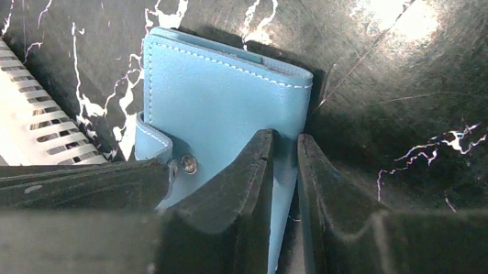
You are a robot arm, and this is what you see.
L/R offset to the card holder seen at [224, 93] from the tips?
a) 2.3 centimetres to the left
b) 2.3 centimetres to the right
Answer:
a
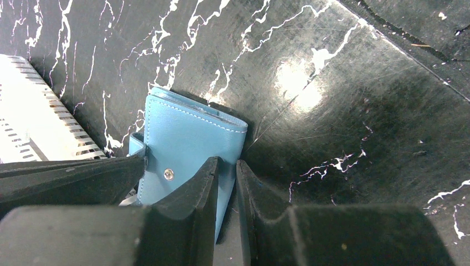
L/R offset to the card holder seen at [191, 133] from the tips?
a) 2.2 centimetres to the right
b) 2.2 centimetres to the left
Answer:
b
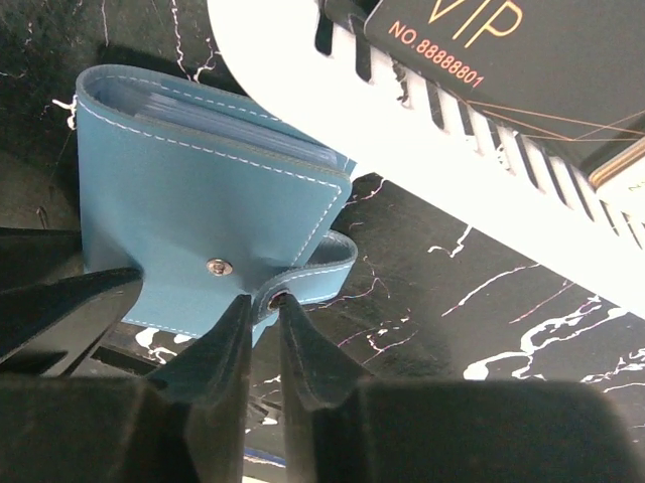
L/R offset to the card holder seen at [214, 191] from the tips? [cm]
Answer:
1.3 centimetres to the left
